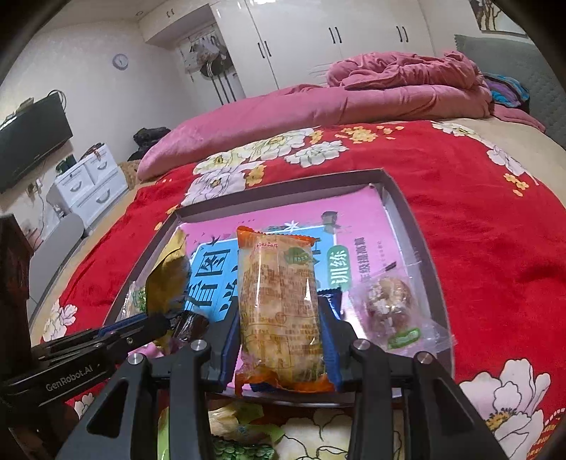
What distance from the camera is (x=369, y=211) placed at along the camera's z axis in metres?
0.21

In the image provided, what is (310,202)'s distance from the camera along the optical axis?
25.6 cm

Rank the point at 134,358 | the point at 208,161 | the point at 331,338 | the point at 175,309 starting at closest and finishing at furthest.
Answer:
the point at 134,358 < the point at 331,338 < the point at 175,309 < the point at 208,161

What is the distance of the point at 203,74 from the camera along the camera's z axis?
7.443 ft

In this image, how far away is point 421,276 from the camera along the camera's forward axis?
13.4 cm

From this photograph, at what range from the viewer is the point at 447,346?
0.268ft

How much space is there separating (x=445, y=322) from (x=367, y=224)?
128 mm

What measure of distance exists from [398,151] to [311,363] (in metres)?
0.30

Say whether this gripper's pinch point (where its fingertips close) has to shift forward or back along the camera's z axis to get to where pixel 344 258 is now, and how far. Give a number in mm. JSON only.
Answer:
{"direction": "forward", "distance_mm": 54}

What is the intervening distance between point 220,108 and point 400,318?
0.78 metres

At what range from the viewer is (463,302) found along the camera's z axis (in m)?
0.11

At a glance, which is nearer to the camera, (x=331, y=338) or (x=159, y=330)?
(x=331, y=338)

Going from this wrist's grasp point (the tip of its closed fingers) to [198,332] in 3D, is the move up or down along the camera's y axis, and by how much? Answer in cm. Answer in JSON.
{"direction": "down", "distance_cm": 2.7}

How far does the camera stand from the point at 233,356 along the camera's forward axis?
82 millimetres

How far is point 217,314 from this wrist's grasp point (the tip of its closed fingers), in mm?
80

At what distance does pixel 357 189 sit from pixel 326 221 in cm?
5.9

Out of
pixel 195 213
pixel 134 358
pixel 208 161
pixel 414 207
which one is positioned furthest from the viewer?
pixel 208 161

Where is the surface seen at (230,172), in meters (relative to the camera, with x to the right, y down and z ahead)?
(-0.093, -0.139, 0.376)

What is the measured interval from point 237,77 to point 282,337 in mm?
3345

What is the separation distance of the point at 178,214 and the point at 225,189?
9.0 cm

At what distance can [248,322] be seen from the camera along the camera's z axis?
9.5 cm

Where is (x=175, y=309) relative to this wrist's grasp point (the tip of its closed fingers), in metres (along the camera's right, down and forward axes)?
(-0.083, 0.011, 0.022)

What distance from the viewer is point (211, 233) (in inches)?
10.83

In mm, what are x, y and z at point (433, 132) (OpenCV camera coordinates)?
(285, -216, 289)

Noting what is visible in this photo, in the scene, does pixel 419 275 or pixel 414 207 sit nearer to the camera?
pixel 419 275

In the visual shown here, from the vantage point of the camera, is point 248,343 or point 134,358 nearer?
point 134,358

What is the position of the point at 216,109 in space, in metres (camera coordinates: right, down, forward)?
(-0.221, -0.474, 0.613)
